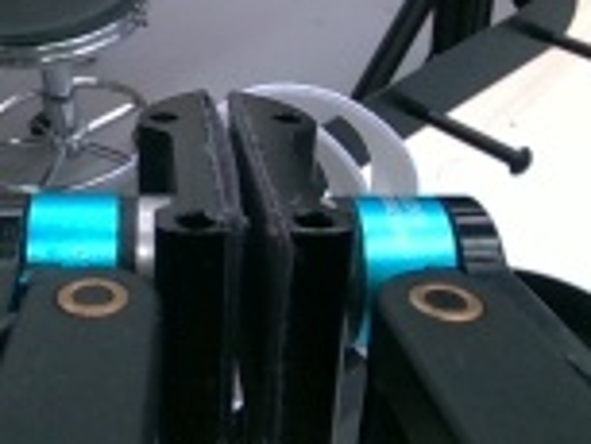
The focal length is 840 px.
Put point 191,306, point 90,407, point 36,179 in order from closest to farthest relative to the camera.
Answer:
point 90,407 → point 191,306 → point 36,179

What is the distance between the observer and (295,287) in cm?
8.2

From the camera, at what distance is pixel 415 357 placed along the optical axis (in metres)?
0.069

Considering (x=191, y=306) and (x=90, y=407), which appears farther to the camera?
(x=191, y=306)

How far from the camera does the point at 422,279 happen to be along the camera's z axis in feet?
0.256

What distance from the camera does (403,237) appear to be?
8.6 centimetres

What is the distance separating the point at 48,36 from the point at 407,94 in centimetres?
93.4

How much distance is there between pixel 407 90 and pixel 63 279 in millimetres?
207

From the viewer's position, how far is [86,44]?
3.677ft

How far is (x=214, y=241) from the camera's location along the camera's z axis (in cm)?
8.2

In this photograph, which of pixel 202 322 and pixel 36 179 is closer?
pixel 202 322

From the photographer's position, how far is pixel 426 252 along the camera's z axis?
8.6cm

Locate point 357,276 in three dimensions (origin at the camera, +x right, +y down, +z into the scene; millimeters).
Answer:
(6, 5, 85)

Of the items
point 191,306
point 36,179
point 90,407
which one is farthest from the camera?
point 36,179

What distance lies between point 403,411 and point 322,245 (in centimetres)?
1.7

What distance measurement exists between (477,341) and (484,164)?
478 millimetres

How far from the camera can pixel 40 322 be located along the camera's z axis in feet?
0.218

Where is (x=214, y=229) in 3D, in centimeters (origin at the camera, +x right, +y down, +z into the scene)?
(-0.8, 0.1, 8.2)

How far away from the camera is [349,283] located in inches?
3.31

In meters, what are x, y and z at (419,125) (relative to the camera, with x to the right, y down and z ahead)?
(0.038, -0.031, 0.274)

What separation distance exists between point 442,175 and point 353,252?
1.489ft

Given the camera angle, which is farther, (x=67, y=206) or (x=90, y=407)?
(x=67, y=206)
